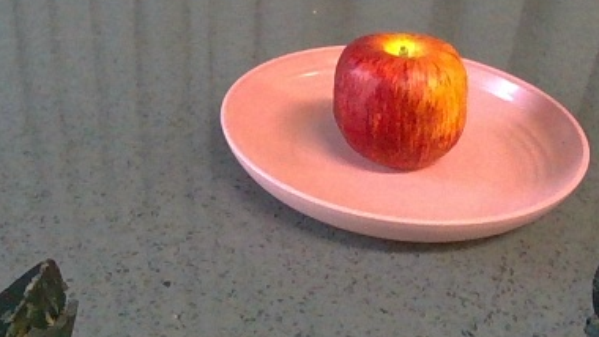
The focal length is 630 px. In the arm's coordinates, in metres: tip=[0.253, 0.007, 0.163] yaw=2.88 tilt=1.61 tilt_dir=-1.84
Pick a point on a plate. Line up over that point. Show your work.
Plate: pixel (519, 158)
Going straight down, the gripper lands: below the image
Error right in the image ≈ 0.140 m
Error up in the image ≈ 0.226 m
Image right, in the arm's axes = (cos(yaw), sin(yaw)) = (cos(2.88), sin(2.88)) = (-0.966, 0.259)
Image up, in the arm's axes = (-sin(yaw), cos(yaw)) = (-0.259, -0.966)
Move = error right · image right + error up · image up = 0.140 · (-0.966, 0.259) + 0.226 · (-0.259, -0.966) = (-0.194, -0.182) m
Target = tip + move = (0.253, 0.007) + (-0.194, -0.182) = (0.059, -0.175) m
Distance to move = √((-0.194)² + (-0.182)²) = 0.266 m
Lined up before moving (within 0.02 m)? 0.266 ≥ 0.02, so no
